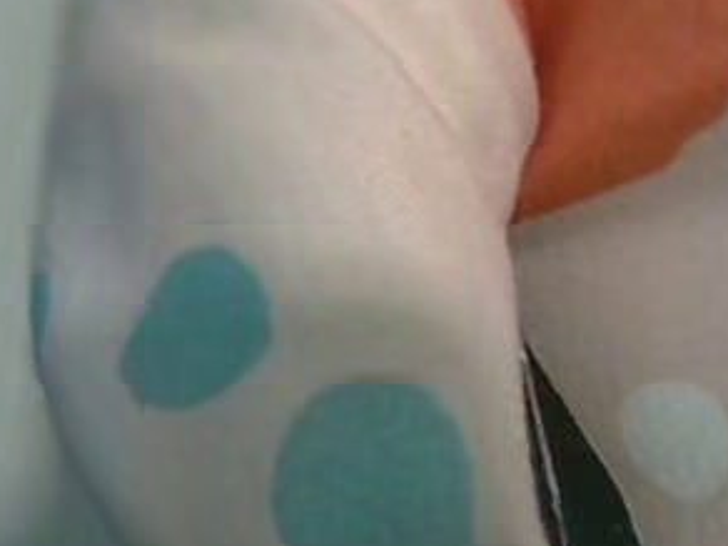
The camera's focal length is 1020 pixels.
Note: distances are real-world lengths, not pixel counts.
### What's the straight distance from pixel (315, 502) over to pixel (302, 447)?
Around 0.3 cm

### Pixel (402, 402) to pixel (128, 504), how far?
Around 1.9 cm

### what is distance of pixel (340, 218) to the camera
Around 6.9 cm

